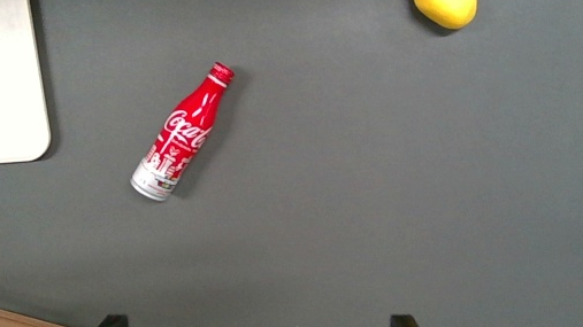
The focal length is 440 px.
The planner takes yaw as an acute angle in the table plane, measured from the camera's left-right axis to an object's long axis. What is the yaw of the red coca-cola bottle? Approximately 55°.
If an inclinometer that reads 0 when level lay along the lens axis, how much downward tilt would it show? Approximately 81°.
